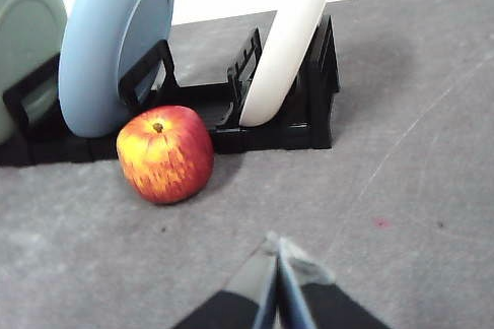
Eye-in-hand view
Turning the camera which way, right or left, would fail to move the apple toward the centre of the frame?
right

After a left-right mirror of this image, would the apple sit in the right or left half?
right

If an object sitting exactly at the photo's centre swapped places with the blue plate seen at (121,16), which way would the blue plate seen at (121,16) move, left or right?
right

